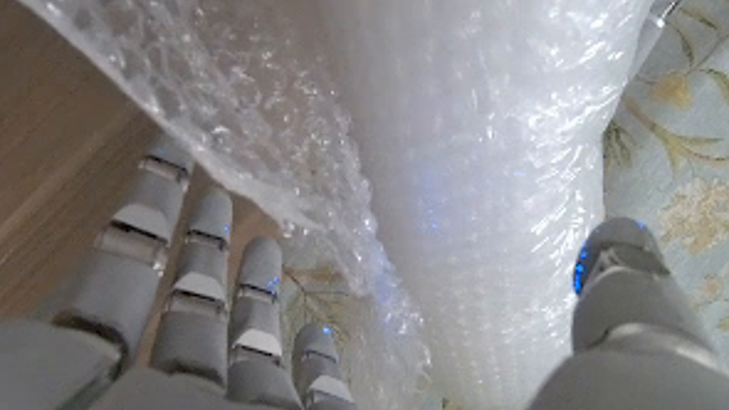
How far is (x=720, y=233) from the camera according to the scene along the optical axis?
0.615 m

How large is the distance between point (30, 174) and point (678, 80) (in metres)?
0.638

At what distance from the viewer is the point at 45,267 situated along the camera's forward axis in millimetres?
347

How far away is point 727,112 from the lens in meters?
0.637

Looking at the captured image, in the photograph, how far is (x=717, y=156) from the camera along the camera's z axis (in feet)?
2.066

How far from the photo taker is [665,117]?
637 millimetres

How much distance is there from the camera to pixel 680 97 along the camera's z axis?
0.641 m

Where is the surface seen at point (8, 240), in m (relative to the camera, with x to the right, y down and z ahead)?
(-0.210, 0.020, 0.309)

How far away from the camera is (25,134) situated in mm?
282

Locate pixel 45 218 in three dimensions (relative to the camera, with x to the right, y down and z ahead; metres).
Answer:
(-0.195, 0.008, 0.324)

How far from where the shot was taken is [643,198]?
621mm
